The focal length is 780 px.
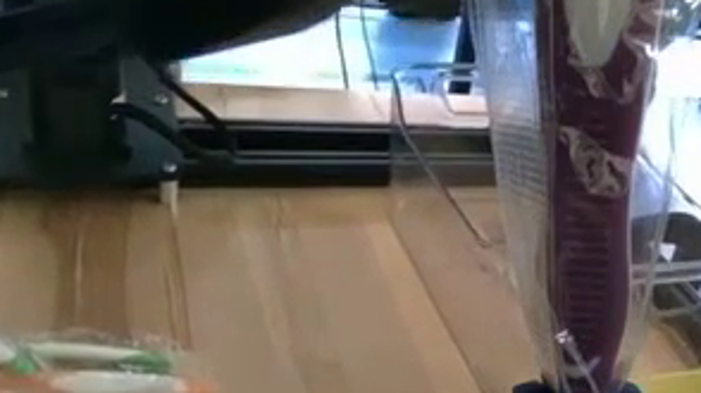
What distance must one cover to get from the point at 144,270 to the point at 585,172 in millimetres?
432

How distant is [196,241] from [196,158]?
8.0 cm

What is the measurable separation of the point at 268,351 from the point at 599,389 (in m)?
0.362

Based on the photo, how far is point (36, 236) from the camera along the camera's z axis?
0.510m

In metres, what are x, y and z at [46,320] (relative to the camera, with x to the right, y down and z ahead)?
(-0.157, 0.067, 0.444)

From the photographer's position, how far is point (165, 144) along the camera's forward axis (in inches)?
22.53

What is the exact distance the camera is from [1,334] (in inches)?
15.94

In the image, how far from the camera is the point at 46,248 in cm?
50.0

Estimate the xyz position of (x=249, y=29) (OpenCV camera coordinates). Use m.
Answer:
(-0.014, -0.024, 0.120)

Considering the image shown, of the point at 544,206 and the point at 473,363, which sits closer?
the point at 544,206

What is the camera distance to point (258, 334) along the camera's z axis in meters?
0.448

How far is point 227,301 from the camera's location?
1.547 feet

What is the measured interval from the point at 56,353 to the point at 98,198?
0.545 feet

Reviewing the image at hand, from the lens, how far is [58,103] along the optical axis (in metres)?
0.542

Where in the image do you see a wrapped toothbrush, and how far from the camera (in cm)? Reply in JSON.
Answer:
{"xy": [585, 160], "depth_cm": 8.8}

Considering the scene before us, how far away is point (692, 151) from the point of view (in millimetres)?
2899

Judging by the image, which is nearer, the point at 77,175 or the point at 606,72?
the point at 606,72

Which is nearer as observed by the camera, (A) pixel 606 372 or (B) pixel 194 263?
(A) pixel 606 372
